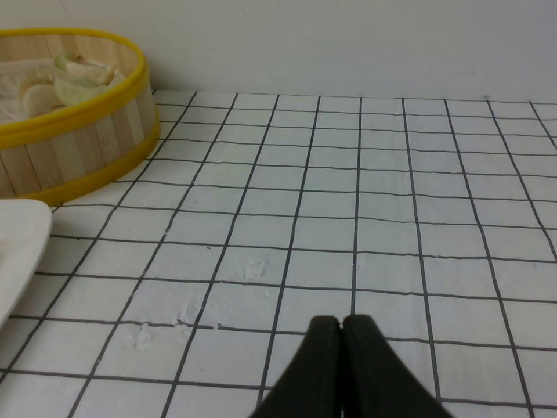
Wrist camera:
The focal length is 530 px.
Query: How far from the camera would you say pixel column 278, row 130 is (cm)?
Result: Approx. 53.8 cm.
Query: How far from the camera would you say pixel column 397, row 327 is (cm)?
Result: Approx. 31.3 cm.
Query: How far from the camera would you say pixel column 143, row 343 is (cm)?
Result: Approx. 31.5 cm.
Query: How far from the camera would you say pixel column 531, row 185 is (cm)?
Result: Approx. 43.3 cm.
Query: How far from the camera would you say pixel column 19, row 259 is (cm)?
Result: Approx. 37.3 cm.
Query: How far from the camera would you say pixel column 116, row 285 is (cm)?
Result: Approx. 35.8 cm.
